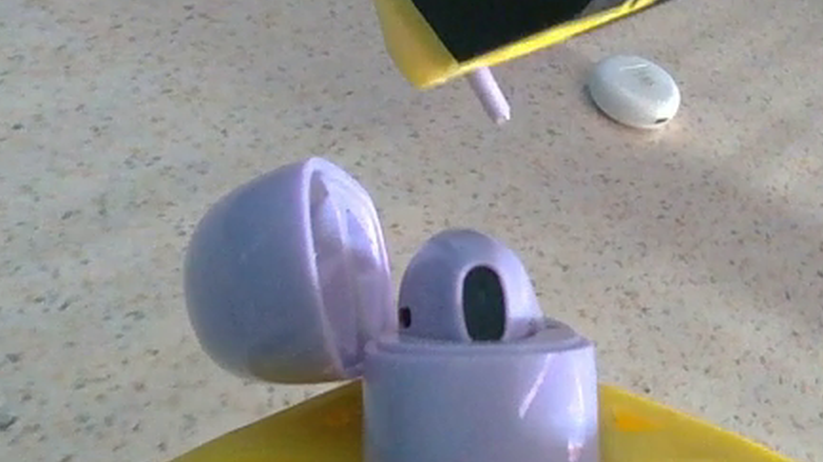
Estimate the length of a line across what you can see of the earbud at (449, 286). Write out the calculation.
Real size ≈ 1.1 cm
Edge pixels: (401, 286), (531, 286)
Apparent size = 531 - 401 = 130 px
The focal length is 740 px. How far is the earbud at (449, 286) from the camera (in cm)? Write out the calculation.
Distance = focal length × real size / apparent size = 740 × 1.1 / 130 = 6.3 cm
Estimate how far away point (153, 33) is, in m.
0.349
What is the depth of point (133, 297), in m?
0.247
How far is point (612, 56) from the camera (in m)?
0.407
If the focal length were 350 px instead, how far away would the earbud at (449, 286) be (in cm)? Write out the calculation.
Distance = focal length × real size / apparent size = 350 × 1.1 / 130 = 3.0 cm
